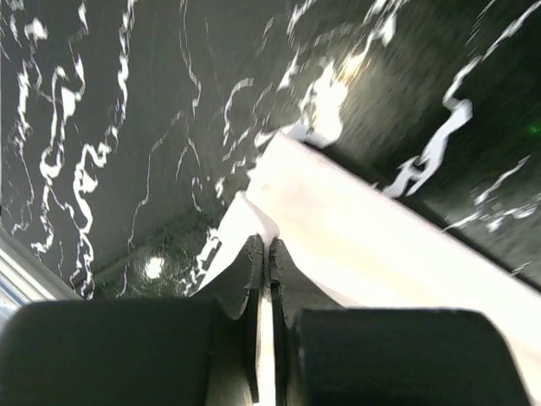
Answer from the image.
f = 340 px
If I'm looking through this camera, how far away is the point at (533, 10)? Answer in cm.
Around 12.0 cm

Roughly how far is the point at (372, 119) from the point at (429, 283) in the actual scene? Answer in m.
Around 0.089 m

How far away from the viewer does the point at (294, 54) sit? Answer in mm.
Around 161 mm

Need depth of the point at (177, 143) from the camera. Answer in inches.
Around 8.4 in

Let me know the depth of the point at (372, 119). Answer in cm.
Around 15.7 cm

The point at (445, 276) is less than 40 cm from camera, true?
Yep

